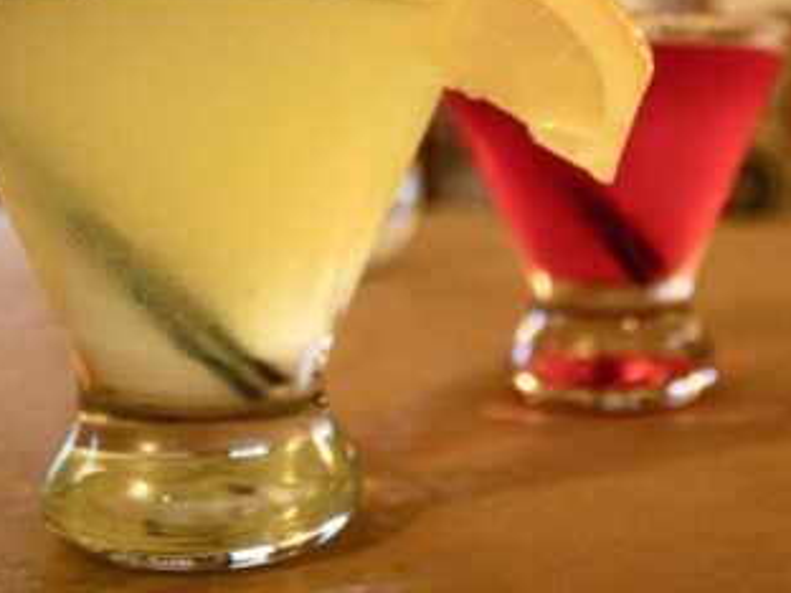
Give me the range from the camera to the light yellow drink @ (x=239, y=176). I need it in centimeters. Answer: 31.3 centimeters.
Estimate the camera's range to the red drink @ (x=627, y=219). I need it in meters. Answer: 0.417 meters.
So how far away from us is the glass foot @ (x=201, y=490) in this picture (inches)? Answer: 12.3 inches.
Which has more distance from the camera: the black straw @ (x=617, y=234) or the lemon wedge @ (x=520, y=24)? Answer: The black straw.
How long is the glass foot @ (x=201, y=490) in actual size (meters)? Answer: 0.059 meters.
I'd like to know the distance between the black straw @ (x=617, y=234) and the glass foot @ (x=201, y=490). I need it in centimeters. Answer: 14.4 centimeters.
